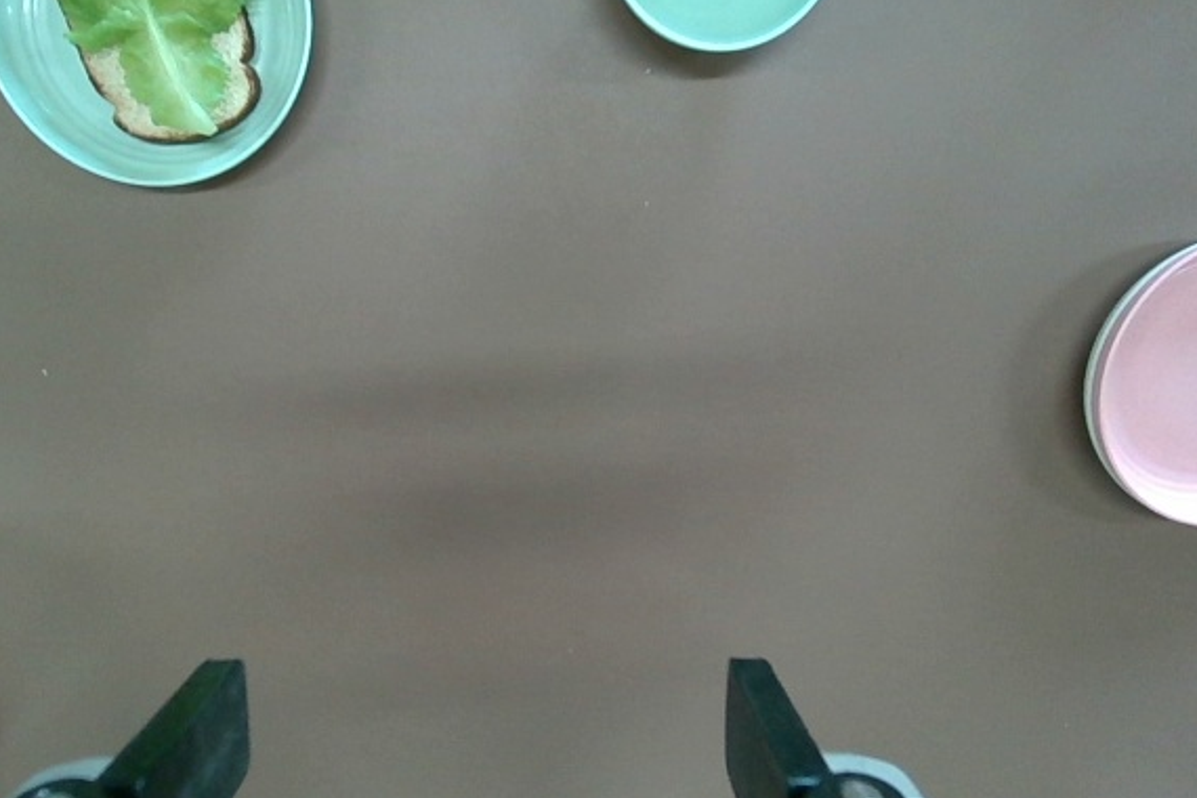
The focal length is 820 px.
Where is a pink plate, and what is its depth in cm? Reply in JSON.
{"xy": [1147, 366], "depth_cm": 53.6}
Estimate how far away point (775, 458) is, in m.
0.563
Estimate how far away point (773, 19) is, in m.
0.479
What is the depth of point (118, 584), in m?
0.578
